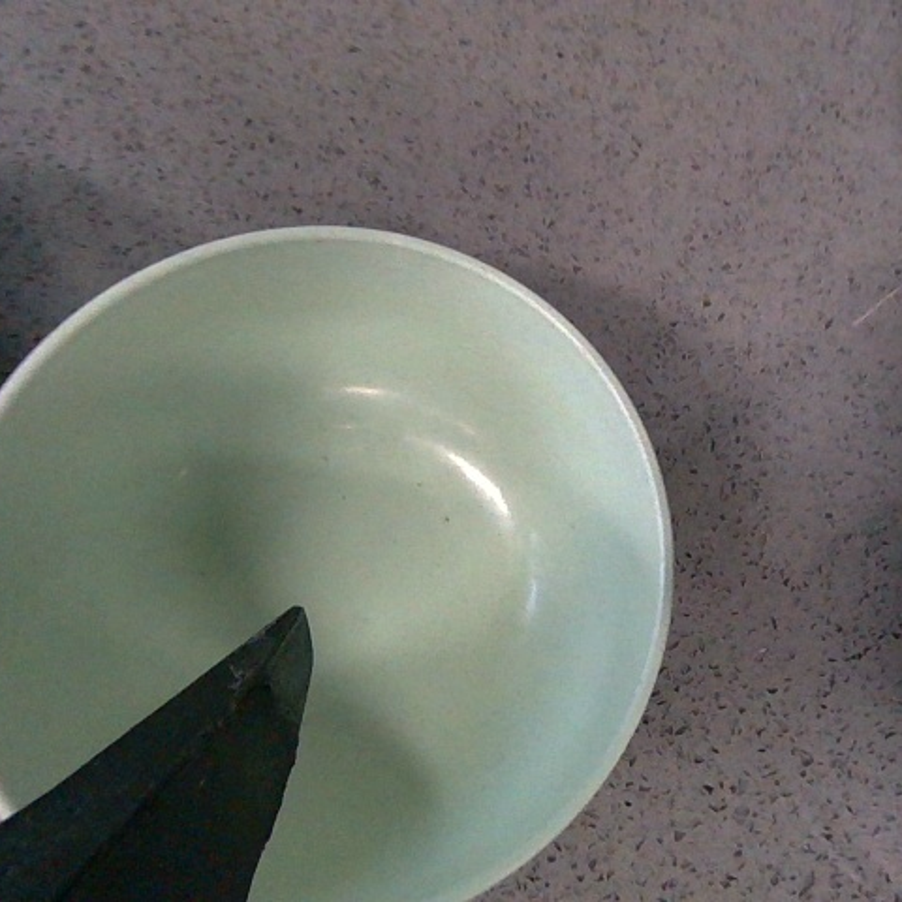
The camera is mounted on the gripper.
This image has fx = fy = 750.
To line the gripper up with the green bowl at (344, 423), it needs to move 5.8 cm left.
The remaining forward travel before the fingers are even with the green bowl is 9.1 cm.
